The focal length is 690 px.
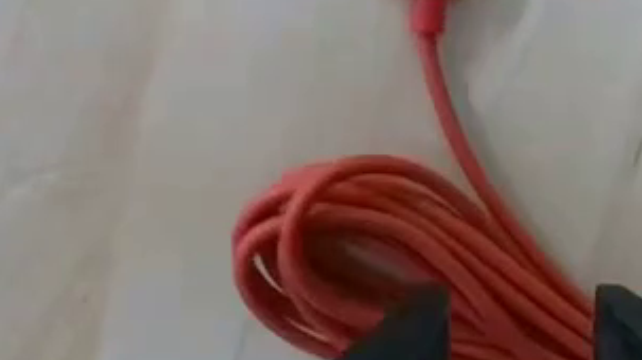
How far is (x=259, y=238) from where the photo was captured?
12.2 centimetres

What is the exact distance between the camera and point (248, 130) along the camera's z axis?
5.21 inches

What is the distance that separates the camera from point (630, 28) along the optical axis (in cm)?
12.7

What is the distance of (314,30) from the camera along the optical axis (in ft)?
0.424

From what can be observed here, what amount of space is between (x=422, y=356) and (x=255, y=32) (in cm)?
7.3

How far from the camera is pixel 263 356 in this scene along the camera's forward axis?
139mm

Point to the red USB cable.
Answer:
[507, 303]

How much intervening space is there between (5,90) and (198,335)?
0.056 meters

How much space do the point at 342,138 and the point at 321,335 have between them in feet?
0.121

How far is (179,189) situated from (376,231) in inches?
1.52

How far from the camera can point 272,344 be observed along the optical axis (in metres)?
0.138

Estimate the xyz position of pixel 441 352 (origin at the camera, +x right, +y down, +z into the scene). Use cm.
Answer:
(1.7, 2.4, 9.5)

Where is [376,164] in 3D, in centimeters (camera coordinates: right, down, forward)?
(1.0, -0.3, 12.2)

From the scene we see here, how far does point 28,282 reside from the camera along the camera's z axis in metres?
0.138

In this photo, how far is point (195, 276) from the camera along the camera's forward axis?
13.7 cm
